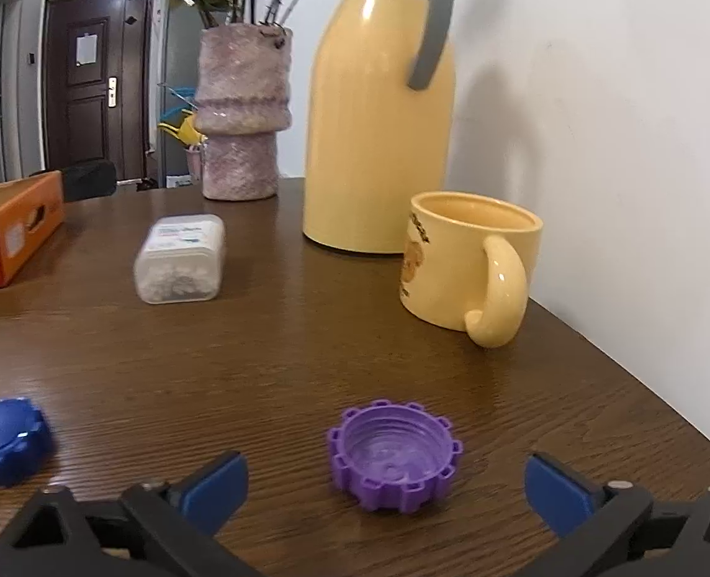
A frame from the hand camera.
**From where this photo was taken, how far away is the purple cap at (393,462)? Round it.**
18 centimeters.

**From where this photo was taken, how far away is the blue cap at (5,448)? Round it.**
16 centimeters.

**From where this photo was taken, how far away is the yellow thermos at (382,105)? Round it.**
38 centimeters.

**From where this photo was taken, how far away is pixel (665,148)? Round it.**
29 centimeters.

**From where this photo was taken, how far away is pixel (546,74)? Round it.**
40 centimeters.

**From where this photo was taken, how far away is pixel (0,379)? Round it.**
23 centimeters.

